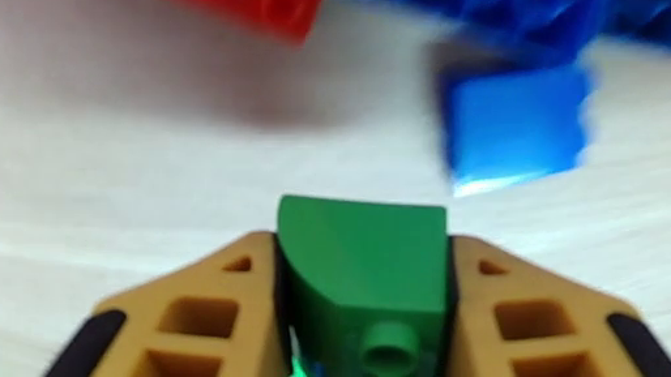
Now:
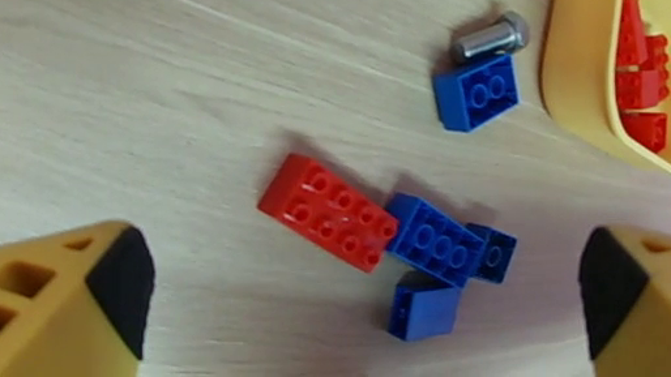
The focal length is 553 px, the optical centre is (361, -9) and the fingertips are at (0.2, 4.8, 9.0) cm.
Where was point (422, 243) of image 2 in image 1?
out of view
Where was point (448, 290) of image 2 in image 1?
[553, 71]
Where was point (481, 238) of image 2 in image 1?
out of view
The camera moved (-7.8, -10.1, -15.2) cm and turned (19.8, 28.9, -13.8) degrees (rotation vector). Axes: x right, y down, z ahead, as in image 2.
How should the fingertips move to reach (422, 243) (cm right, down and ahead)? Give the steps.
In image 1: out of view, so can't triangulate
Estimated depth ~ 26.1 cm
Right of the camera ~ 3.1 cm
Down from the camera ~ 13.0 cm
From the fingertips = (right, down, depth) - fingertips = (3.1, 13.0, 26.1) - (0.2, 4.8, 9.0) = (2.9, 8.2, 17.1) cm
Is that point where the fingertips would close? no
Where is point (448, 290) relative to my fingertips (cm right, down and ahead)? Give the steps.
In image 1: (553, 71)
Lens distortion: small
Corrected for the turn = (553, 71) rotated by (-19.8, -28.9, 13.8) degrees = (219, 295)
Parallax in x = 219 - 448 = -229 px
Pixels from centre = 219 - 361 = -142 px
Depth = (focal length * move right - pixels from centre * move ahead) / parallax = (553 * (-7.8) - (-142) * (-15.2)) / (-229) = (-4313.4 - 2158.4) / (-229) = -6471.8 / (-229) = 28.3 cm
Right of the camera ~ 5.1 cm
Down from the camera ~ 17.4 cm
From the fingertips = (right, down, depth) - fingertips = (5.1, 17.4, 28.3) - (0.2, 4.8, 9.0) = (4.9, 12.6, 19.3) cm
Is that point where the fingertips would close? no
